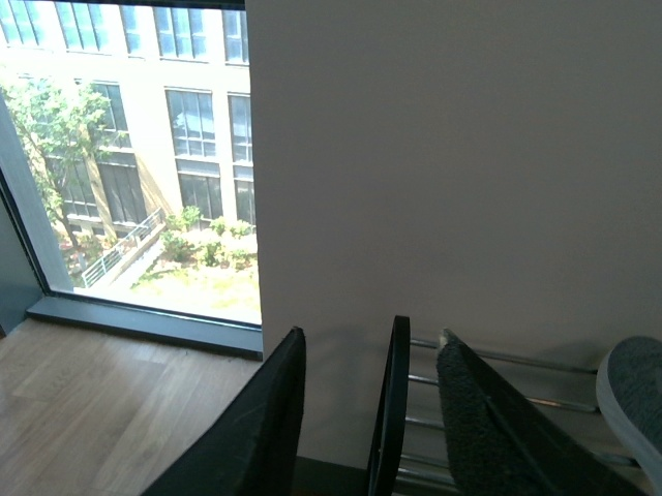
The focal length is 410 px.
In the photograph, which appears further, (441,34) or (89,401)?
(89,401)

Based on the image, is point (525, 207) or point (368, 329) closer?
point (525, 207)

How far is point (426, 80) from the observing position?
14.68 inches

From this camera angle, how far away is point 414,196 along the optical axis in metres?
0.435

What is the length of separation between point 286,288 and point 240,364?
64.7 centimetres

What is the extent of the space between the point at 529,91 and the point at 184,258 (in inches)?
38.75

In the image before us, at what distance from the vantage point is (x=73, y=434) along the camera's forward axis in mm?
901

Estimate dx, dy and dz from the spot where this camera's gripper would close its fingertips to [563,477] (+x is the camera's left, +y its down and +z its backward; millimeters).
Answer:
(-24, 10, 44)

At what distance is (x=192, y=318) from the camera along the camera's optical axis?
1.187 metres

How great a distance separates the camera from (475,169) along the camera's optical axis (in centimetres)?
40.9

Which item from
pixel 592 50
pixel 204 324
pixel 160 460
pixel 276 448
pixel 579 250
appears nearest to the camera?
pixel 276 448

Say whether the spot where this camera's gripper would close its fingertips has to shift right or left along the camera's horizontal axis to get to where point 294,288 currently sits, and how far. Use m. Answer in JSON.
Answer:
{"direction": "left", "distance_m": 0.054}

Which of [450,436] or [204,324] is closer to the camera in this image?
[450,436]

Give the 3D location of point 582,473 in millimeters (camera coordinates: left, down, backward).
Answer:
(-36, 32, -59)

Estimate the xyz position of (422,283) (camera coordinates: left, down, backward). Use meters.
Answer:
(-0.110, 0.036, -0.491)

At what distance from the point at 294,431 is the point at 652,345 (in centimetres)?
49.1

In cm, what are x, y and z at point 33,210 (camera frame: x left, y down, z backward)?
(81.4, -11.8, -112.3)

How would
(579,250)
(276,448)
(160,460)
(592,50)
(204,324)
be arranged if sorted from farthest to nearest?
(204,324), (160,460), (579,250), (592,50), (276,448)

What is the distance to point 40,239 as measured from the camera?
3.804 feet

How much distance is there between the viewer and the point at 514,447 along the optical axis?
0.209 feet

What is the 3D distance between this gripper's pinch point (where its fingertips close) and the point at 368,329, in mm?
448

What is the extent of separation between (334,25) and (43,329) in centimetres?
125.4

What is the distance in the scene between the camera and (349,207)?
0.455 meters

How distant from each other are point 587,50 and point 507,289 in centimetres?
25.0

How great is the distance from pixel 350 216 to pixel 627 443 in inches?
13.56

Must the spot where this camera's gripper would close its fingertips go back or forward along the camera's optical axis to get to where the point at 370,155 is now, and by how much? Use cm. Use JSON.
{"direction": "forward", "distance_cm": 31.8}

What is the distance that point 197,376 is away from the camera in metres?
1.059
